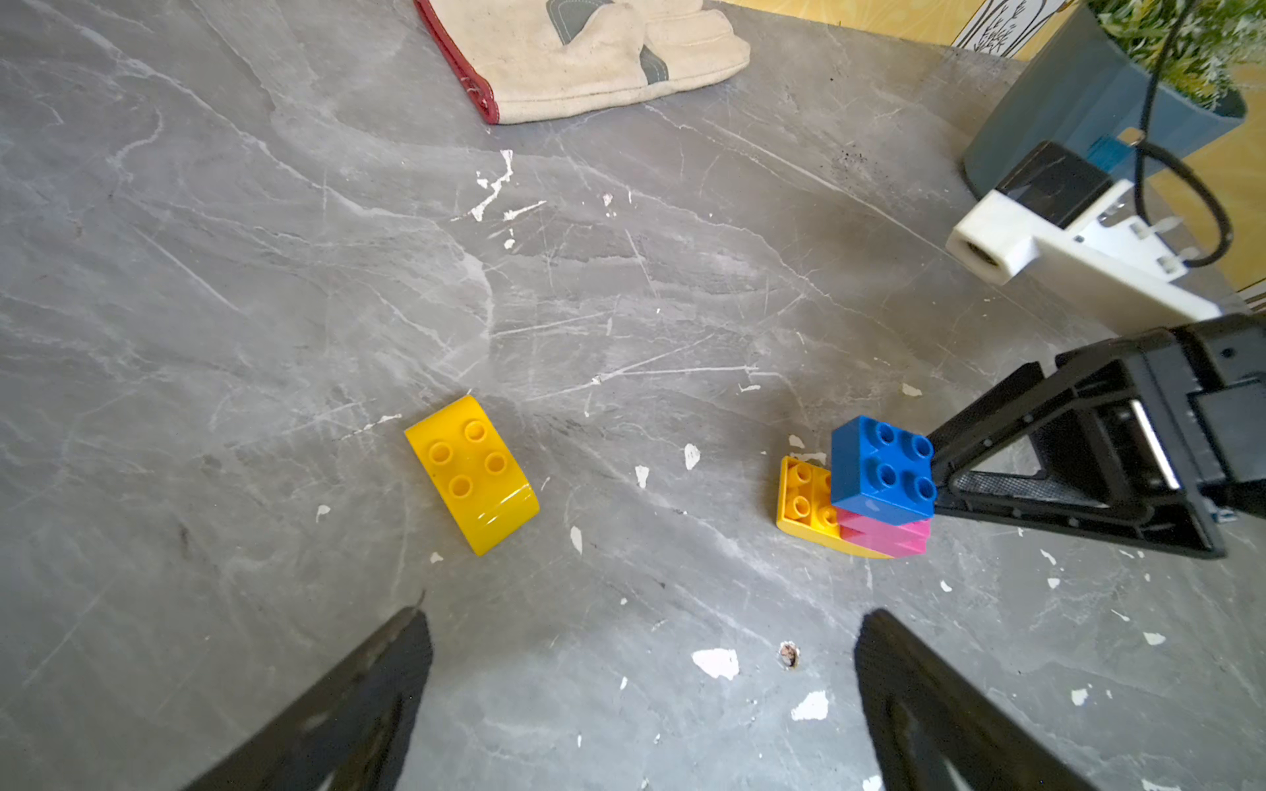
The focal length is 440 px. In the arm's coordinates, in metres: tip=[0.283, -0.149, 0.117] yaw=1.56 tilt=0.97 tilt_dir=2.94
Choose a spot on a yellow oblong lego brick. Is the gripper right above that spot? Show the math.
Yellow oblong lego brick: pixel (455, 440)
Where the gripper would land: (569, 628)
Error right in the image ≈ -0.057 m
Error up in the image ≈ 0.068 m
Image right, in the arm's axes = (cos(yaw), sin(yaw)) = (cos(1.56), sin(1.56)) = (0.011, 1.000)
Image up, in the arm's axes = (-sin(yaw), cos(yaw)) = (-1.000, 0.011)
Move = error right × image right + error up × image up = -0.057 × (0.011, 1.000) + 0.068 × (-1.000, 0.011) = (-0.069, -0.056) m
Target = tip + move = (0.283, -0.149) + (-0.069, -0.056) = (0.214, -0.205) m
Distance to move = √((-0.069)² + (-0.056)²) = 0.089 m
Lined up (within 0.02 m)? 0.089 ≥ 0.02, so no
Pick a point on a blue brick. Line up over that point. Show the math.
Blue brick: pixel (881, 457)
Where the gripper would land: (569, 628)
Error right in the image ≈ 0.120 m
Error up in the image ≈ 0.060 m
Image right, in the arm's axes = (cos(yaw), sin(yaw)) = (cos(1.56), sin(1.56)) = (0.011, 1.000)
Image up, in the arm's axes = (-sin(yaw), cos(yaw)) = (-1.000, 0.011)
Move = error right × image right + error up × image up = 0.120 × (0.011, 1.000) + 0.060 × (-1.000, 0.011) = (-0.059, 0.121) m
Target = tip + move = (0.283, -0.149) + (-0.059, 0.121) = (0.224, -0.028) m
Distance to move = √((-0.059)² + 0.121²) = 0.135 m
Lined up before moving (within 0.02 m)? 0.135 ≥ 0.02, so no
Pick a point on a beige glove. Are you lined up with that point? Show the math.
Beige glove: pixel (542, 58)
Where the gripper would land: (569, 628)
Error right in the image ≈ -0.044 m
Error up in the image ≈ 0.343 m
Image right, in the arm's axes = (cos(yaw), sin(yaw)) = (cos(1.56), sin(1.56)) = (0.011, 1.000)
Image up, in the arm's axes = (-sin(yaw), cos(yaw)) = (-1.000, 0.011)
Move = error right × image right + error up × image up = -0.044 × (0.011, 1.000) + 0.343 × (-1.000, 0.011) = (-0.343, -0.040) m
Target = tip + move = (0.283, -0.149) + (-0.343, -0.040) = (-0.060, -0.189) m
Distance to move = √((-0.343)² + (-0.040)²) = 0.345 m
Lined up (within 0.02 m)? 0.345 ≥ 0.02, so no
